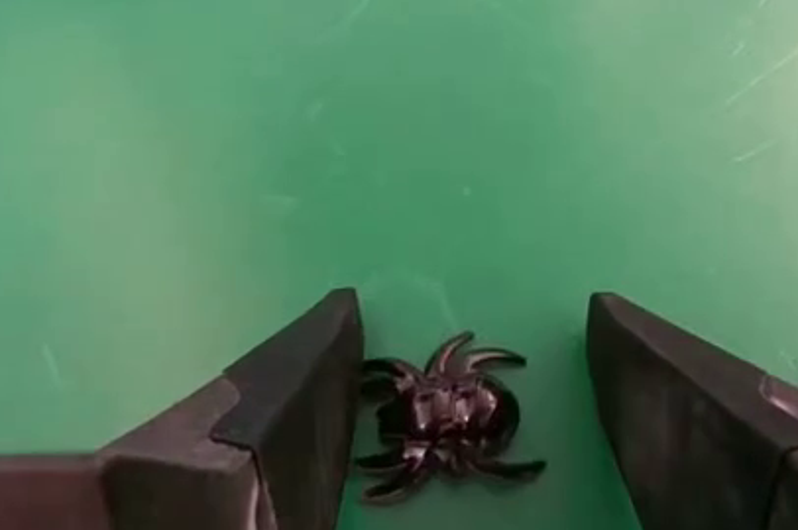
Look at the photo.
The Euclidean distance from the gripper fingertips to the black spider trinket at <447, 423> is 17 mm.
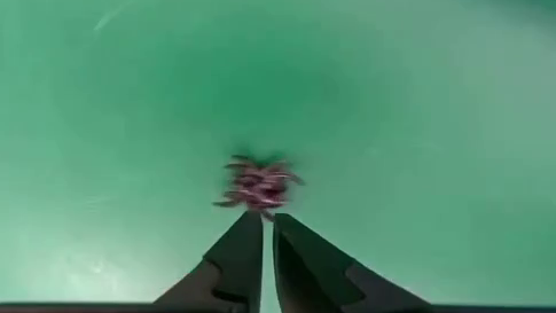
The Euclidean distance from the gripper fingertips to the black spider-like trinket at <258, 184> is 40 mm.
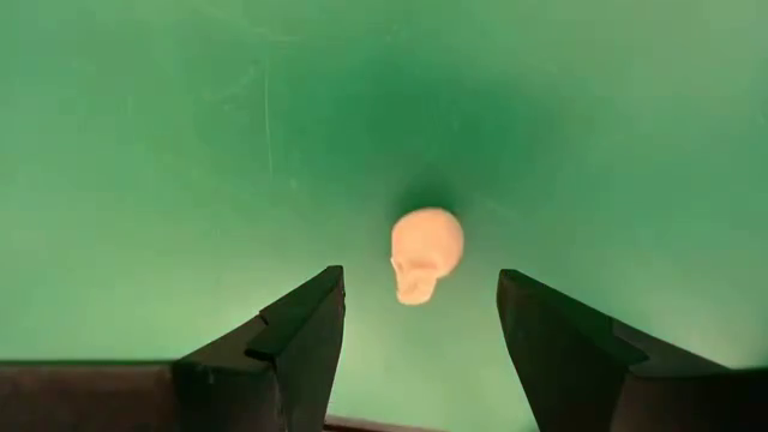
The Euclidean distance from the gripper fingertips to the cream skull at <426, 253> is 10 mm.
